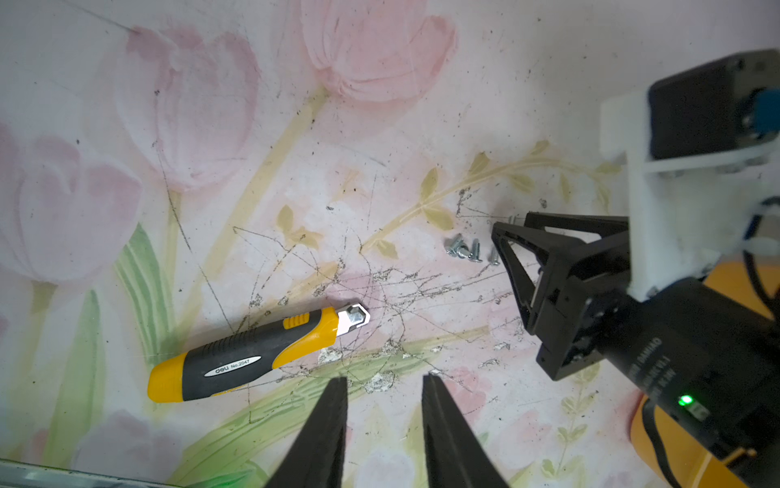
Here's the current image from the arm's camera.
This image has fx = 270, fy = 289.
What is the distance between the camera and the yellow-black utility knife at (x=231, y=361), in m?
Somewhere near 0.195 metres.
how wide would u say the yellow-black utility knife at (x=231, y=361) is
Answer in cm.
I'd put it at 3.2 centimetres.
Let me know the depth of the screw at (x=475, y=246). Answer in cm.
Close to 23.6 centimetres.
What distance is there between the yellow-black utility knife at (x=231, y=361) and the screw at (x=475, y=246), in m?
The distance is about 0.206 metres.
